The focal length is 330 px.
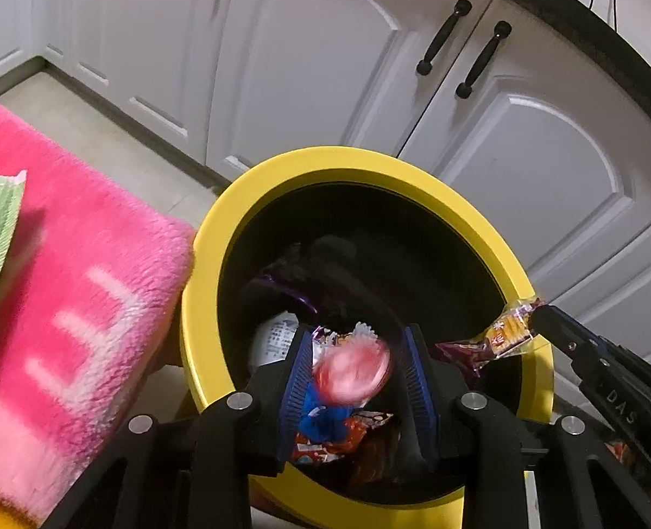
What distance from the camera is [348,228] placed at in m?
0.299

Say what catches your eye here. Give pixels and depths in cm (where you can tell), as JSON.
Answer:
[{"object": "red can", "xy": [351, 369]}, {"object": "yellow bin", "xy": [354, 158], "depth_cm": 25.0}, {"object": "pink blanket", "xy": [82, 267], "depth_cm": 11.0}]

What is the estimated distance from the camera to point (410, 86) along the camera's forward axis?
0.415 metres

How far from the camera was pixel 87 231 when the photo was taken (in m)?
0.118

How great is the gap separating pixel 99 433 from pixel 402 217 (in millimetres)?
272

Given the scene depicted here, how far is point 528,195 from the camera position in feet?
1.403

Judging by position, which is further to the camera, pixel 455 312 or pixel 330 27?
pixel 330 27

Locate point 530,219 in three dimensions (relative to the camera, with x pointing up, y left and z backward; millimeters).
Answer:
(71, -319, -451)

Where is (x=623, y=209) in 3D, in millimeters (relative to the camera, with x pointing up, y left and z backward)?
(81, -439, -345)

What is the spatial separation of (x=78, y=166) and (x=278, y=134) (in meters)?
0.498

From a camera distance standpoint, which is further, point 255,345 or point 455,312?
point 255,345

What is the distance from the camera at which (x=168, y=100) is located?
671 millimetres

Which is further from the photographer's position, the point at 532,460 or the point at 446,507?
the point at 446,507

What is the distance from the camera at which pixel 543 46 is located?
0.281 metres

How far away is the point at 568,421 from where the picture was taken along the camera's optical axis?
0.060 meters

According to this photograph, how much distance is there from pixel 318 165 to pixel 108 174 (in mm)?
863

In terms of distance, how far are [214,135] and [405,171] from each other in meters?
0.559

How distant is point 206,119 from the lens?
0.656m
